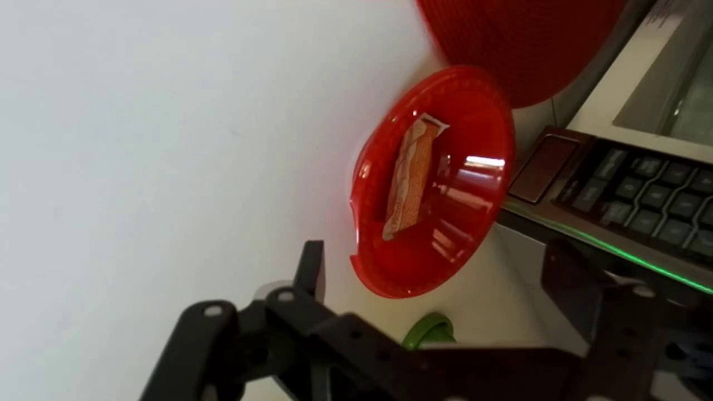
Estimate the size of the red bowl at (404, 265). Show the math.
True size ≈ 14.5 cm
Edges: (366, 286), (493, 79)
Size in the image = √((493 − 366)² + (286 − 79)²) = 243 px
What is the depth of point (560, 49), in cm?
35.6
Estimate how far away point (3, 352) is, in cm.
17.0
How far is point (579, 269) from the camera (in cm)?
13.3
